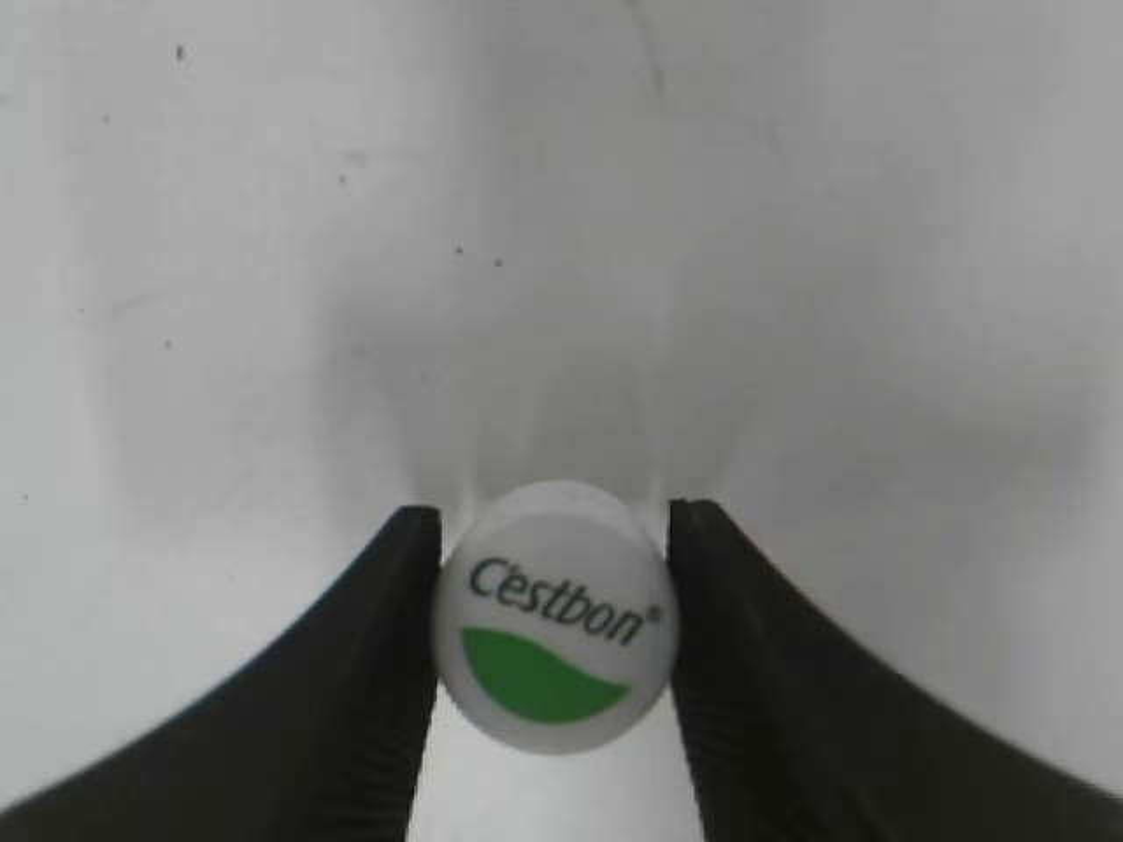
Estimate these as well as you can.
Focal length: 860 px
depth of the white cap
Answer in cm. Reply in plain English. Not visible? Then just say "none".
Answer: From where the picture was taken, the white cap is about 10.8 cm away.
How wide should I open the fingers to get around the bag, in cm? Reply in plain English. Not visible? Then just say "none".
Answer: none
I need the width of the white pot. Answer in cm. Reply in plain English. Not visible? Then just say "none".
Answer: none
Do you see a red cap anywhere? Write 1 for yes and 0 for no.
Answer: 0
